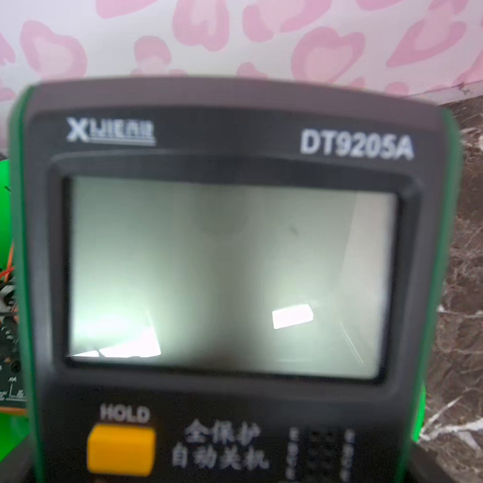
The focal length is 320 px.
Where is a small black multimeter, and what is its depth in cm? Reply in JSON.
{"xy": [233, 215], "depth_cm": 6.2}
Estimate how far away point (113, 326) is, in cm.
6.4
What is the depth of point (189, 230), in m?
0.062
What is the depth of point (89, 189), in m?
0.060
